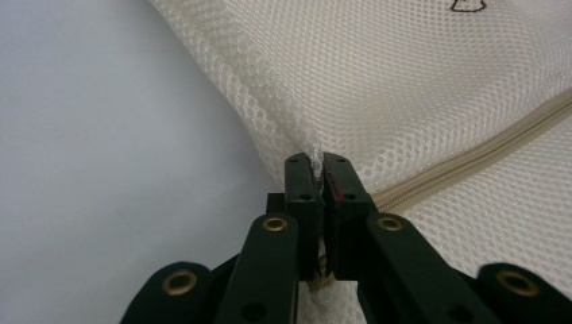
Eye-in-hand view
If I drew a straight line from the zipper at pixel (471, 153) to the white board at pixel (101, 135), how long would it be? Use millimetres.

Estimated: 202mm.

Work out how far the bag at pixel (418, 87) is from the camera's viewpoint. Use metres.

About 0.189m from the camera.

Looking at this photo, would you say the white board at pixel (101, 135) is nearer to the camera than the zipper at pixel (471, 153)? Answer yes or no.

Yes

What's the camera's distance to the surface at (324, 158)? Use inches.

I'd say 4.2in.

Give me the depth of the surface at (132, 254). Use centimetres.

It's about 12.1cm away.

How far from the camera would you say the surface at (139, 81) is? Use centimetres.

Approximately 15.8cm.

